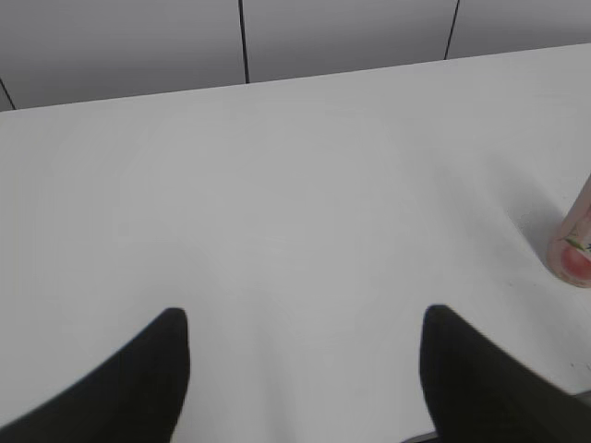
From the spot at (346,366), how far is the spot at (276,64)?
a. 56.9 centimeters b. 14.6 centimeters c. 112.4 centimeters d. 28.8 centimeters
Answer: a
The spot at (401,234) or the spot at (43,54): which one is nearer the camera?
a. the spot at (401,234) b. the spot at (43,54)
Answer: a
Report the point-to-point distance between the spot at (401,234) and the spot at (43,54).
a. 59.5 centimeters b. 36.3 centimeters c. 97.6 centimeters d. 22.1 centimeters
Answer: a
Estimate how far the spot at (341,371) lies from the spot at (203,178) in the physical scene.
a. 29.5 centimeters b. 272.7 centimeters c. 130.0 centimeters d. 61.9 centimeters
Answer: a
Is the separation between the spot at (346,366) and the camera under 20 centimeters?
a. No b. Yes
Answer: a
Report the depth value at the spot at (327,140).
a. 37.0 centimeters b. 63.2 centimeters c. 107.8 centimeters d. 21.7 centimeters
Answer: b
